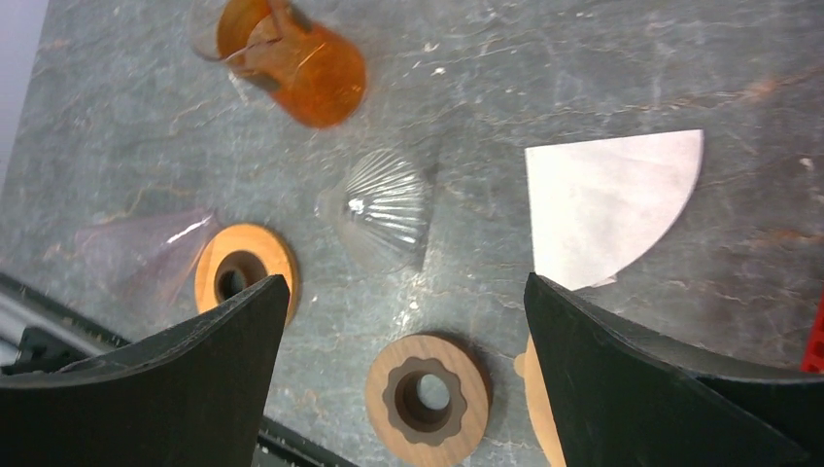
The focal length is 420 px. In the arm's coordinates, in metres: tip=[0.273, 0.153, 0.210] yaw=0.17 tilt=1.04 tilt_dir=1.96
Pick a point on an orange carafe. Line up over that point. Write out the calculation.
Orange carafe: pixel (292, 57)
Going straight down, the gripper lands at: (497, 282)
Offset right in the image ≈ -0.128 m
Offset up in the image ≈ 0.168 m
Image right, in the arm's axes = (cos(yaw), sin(yaw)) = (cos(0.17), sin(0.17)) = (0.986, 0.169)
Image up, in the arm's axes = (-sin(yaw), cos(yaw)) = (-0.169, 0.986)
Move = offset right · image right + offset up · image up = -0.128 · (0.986, 0.169) + 0.168 · (-0.169, 0.986) = (-0.155, 0.144) m
New position = tip + move = (0.273, 0.153) + (-0.155, 0.144) = (0.118, 0.297) m
Distance to move = √((-0.155)² + 0.144²) = 0.212 m
Lined up already (within 0.02 m)? 0.212 ≥ 0.02, so no
